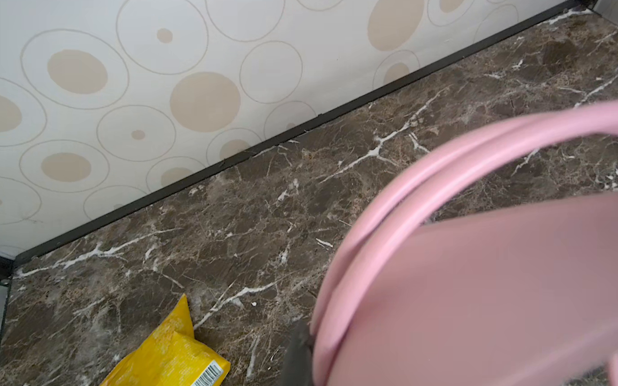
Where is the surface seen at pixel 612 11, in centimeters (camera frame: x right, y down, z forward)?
(60.4, -33.8, 55.4)

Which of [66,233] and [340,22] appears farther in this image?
[66,233]

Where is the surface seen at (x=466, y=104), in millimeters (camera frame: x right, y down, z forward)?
(264, -140, 487)

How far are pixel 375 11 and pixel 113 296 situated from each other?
1.837ft

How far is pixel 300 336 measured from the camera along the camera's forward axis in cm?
8.8

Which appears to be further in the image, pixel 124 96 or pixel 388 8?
pixel 388 8

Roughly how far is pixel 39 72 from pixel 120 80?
80mm

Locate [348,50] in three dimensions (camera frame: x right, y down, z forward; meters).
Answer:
(0.067, -0.225, 0.490)

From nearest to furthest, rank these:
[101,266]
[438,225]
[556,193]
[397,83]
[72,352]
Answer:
[438,225] < [556,193] < [72,352] < [101,266] < [397,83]

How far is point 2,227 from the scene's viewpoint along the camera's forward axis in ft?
1.64

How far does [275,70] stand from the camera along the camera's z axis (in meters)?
0.47

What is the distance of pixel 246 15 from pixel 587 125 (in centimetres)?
41.4

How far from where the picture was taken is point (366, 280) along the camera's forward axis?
0.07 metres

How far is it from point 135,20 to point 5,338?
462 mm

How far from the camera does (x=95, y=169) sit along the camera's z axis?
0.48 metres

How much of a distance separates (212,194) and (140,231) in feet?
0.41

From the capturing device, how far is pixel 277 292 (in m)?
0.41

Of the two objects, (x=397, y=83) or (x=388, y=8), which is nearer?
(x=388, y=8)

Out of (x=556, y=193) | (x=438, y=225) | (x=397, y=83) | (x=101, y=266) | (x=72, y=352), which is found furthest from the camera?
(x=397, y=83)

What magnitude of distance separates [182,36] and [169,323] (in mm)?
334

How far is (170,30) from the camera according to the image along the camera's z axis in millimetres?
373

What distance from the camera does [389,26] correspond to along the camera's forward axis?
0.48 metres

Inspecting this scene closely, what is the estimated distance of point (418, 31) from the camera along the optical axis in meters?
0.51
